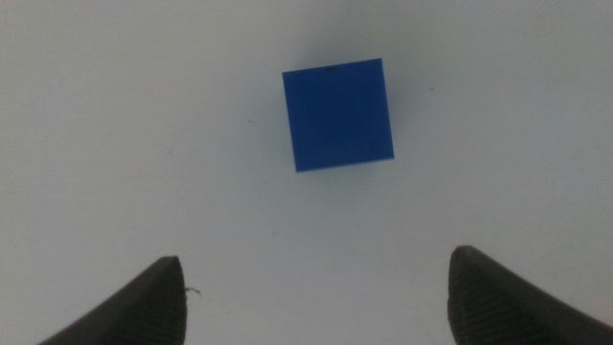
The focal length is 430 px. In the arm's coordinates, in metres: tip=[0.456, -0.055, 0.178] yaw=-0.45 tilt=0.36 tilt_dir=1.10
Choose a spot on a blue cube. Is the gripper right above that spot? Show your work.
Blue cube: at (335, 94)
Where the gripper would land: (315, 215)
Error right in the image ≈ 0.013 m
Error up in the image ≈ 0.066 m
Image right, in the arm's axes = (cos(yaw), sin(yaw)) = (cos(-0.45), sin(-0.45)) = (0.900, -0.435)
Image up, in the arm's axes = (-sin(yaw), cos(yaw)) = (0.435, 0.900)
Move = error right * image right + error up * image up = 0.013 * (0.900, -0.435) + 0.066 * (0.435, 0.900) = (0.040, 0.054) m
Target = tip + move = (0.456, -0.055) + (0.040, 0.054) = (0.496, -0.001) m
Length of the move = sqrt(0.040^2 + 0.054^2) = 0.067 m
Lined up (within 0.02 m)? 0.067 >= 0.02, so no
